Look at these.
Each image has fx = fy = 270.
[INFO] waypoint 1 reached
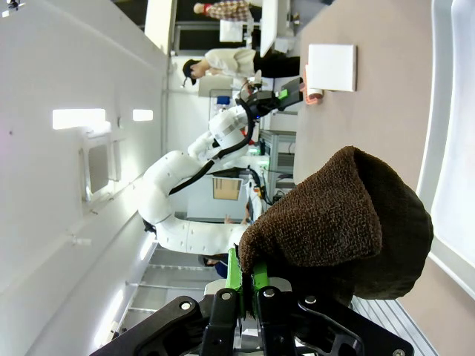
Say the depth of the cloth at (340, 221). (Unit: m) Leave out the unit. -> 0.10
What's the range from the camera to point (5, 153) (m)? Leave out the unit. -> 1.33
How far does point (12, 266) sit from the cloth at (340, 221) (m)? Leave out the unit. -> 2.11
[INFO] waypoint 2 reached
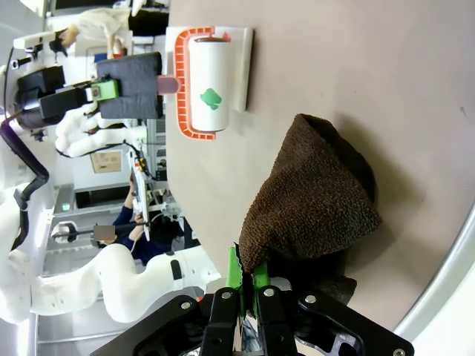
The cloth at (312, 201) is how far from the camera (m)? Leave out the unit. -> 0.13
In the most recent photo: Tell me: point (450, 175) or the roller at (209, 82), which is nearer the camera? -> point (450, 175)
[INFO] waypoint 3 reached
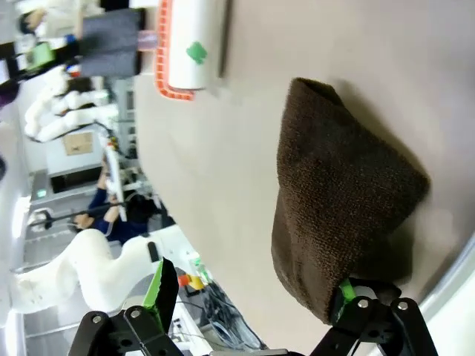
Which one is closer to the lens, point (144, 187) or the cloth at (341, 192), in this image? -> cloth at (341, 192)
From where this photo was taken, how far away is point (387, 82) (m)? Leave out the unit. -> 0.14
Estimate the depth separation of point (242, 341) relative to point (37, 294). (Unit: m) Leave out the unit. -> 0.23
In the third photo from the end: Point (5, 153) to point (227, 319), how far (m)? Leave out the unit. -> 2.00
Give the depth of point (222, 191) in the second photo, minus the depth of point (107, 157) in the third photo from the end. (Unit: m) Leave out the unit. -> -2.62
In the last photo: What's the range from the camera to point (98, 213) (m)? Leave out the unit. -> 2.36
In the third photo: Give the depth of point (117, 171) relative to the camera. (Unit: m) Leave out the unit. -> 2.03
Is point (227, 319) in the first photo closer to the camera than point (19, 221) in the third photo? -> Yes
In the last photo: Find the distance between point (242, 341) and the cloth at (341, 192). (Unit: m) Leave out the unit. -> 0.75
